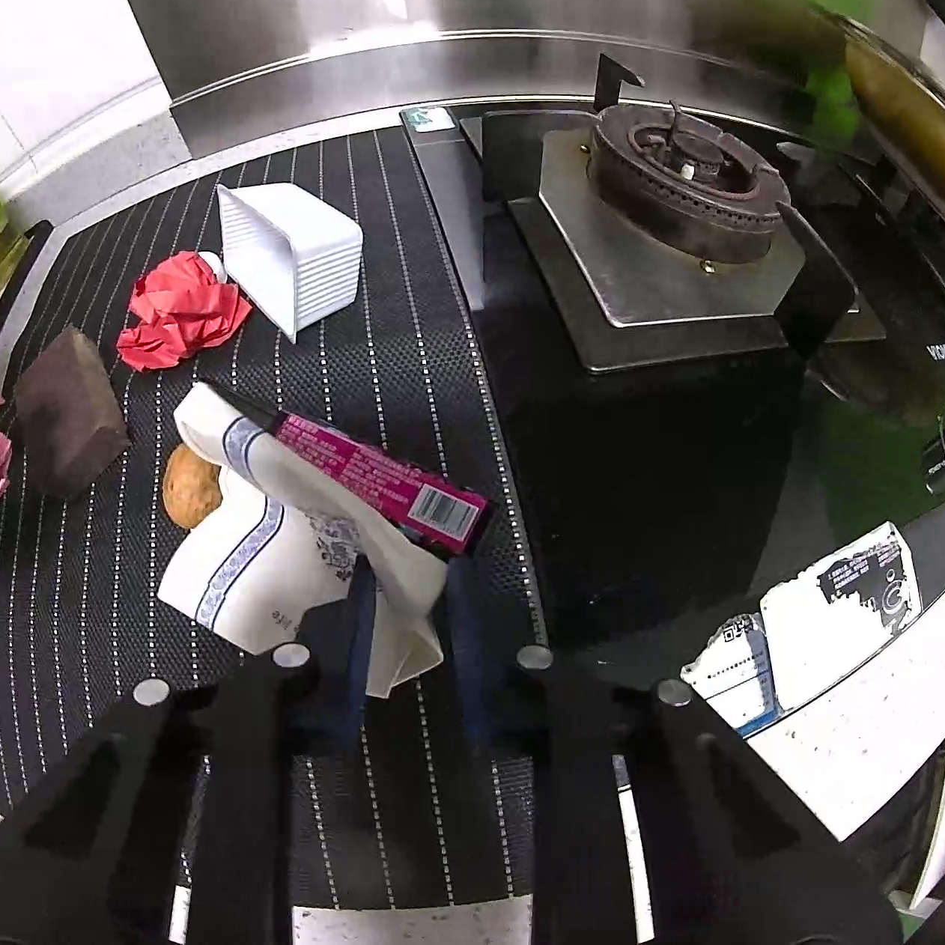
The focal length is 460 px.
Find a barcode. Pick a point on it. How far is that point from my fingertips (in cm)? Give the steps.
Where the fingertips would meet: at (411, 583), depth ≈ 12.9 cm
Barcode: at (444, 511), depth ≈ 13.7 cm
Ahead = object depth − fingertip depth = 13.7 − 12.9 = 0.8 cm
Right of the fingertips ≈ 1.0 cm
Down from the fingertips ≈ -2.0 cm
Straight-line distance = √(ahead² + right² + down²) = √(0.8² + 1.0² + (-2.0)²) = 2.4 cm
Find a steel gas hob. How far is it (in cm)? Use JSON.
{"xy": [685, 219], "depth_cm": 16.8}
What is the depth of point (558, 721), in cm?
6.1
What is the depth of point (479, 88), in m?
0.288
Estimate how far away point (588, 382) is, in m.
0.167
